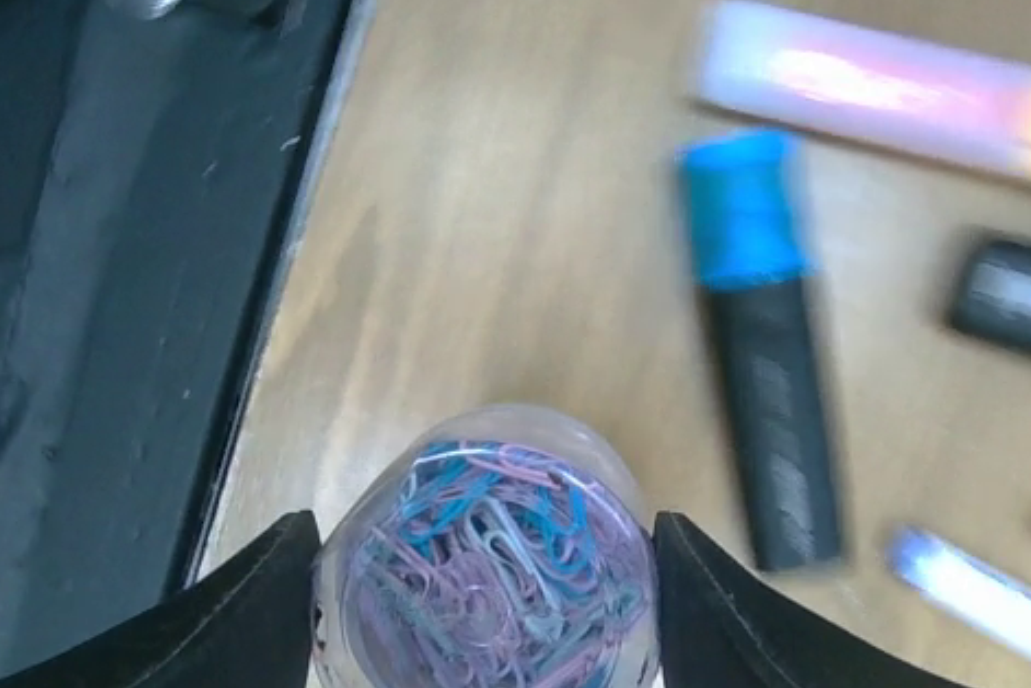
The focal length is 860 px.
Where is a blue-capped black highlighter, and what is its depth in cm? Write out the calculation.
Position in the image: (738, 207)
Edge pixels: (735, 135), (786, 568)
Size in the image = sqrt((786 - 735)**2 + (568 - 135)**2) = 436 px
Real size ~ 10.6 cm
Distance = focal length * real size / size in the image = 860 * 10.6 / 436 = 20.9 cm
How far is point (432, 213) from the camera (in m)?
0.225
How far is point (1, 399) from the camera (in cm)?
24.4
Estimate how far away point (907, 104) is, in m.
0.194
